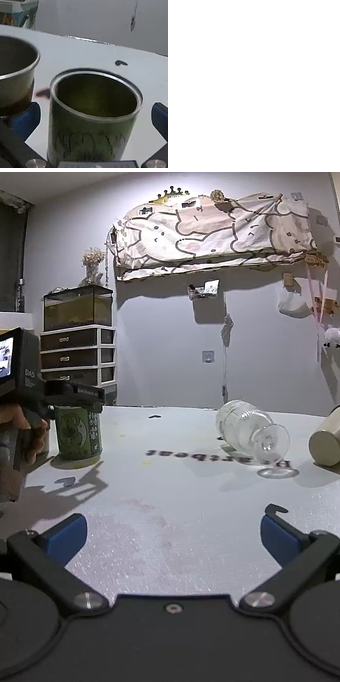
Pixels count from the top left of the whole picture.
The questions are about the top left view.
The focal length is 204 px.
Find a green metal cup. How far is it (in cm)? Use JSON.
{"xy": [94, 118], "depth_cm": 12.8}
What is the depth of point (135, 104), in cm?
15.3
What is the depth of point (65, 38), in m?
0.520
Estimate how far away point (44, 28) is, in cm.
115.8
